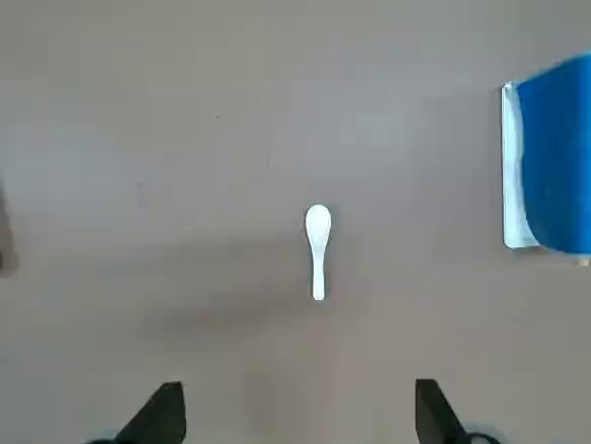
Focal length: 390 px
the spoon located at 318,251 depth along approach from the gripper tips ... 43 centimetres
